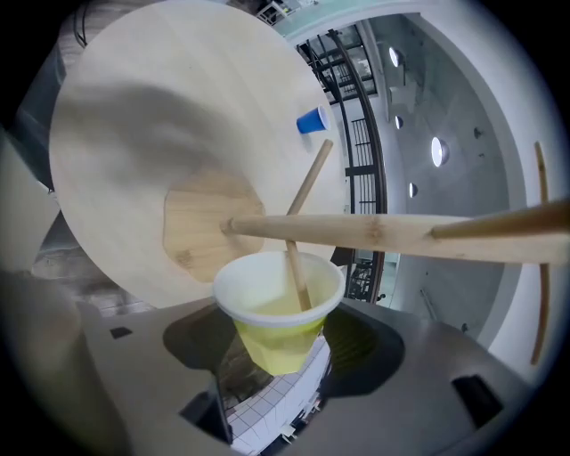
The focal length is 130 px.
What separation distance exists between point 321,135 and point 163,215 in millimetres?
565

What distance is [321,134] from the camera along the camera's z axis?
1.471ft

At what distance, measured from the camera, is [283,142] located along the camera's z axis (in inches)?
10.92

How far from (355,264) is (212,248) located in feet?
21.531

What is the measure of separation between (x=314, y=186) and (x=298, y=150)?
0.125m

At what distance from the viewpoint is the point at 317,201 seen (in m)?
0.426

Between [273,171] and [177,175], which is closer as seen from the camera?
[177,175]

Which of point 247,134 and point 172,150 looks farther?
point 247,134

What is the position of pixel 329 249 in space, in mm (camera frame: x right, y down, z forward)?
(199, 83, 550)

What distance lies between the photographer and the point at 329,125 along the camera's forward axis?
1.012 ft

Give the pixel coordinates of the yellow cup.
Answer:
(276, 306)

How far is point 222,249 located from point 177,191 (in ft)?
0.320

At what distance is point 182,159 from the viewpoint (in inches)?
5.19

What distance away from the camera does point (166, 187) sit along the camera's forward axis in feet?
0.404

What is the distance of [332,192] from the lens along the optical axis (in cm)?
54.9

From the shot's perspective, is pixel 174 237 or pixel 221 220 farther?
pixel 221 220

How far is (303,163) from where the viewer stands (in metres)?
0.347

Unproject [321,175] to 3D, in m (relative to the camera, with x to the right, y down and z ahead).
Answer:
(0.137, -0.192, 0.445)
